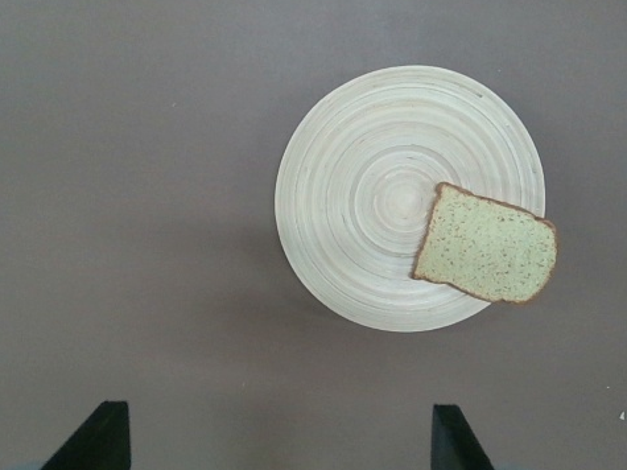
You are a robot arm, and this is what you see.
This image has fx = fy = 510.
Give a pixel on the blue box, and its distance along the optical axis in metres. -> no blue box in view
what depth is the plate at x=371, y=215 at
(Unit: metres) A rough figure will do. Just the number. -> 0.60
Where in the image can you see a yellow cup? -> not visible
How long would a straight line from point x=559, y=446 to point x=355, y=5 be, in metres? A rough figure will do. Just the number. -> 0.60
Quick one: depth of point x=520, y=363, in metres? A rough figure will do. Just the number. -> 0.63
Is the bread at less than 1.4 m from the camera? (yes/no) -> yes
